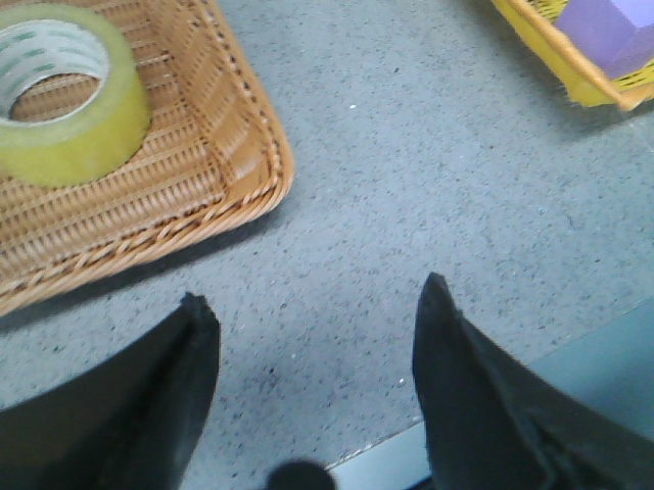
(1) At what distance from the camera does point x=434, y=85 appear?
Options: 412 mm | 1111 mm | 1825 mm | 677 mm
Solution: 412 mm
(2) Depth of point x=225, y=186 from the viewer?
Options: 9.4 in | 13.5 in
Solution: 13.5 in
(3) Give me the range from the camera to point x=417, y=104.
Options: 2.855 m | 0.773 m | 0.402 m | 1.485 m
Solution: 0.402 m
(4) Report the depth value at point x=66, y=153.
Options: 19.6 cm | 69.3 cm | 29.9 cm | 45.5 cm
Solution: 29.9 cm
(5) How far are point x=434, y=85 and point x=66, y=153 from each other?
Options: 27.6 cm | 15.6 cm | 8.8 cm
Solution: 27.6 cm
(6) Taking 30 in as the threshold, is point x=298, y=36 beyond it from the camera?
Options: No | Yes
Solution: No
